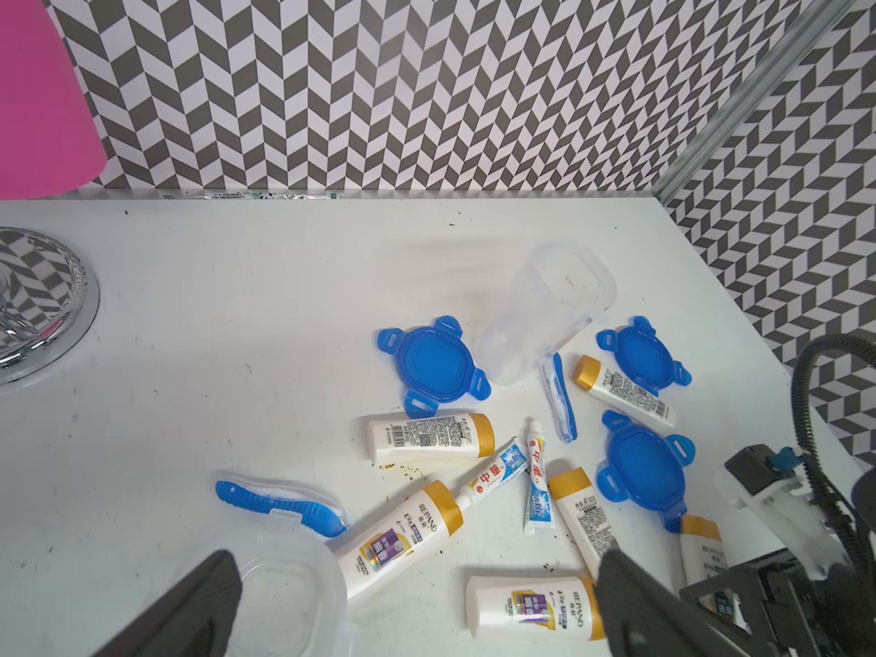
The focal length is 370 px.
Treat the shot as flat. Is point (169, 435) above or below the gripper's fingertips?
above
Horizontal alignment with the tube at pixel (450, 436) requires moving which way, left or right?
right
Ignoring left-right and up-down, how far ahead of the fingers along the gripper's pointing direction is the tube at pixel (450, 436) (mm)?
210mm
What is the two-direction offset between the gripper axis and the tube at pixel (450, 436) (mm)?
right 46mm, then down 132mm
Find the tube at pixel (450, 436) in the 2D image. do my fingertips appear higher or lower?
lower
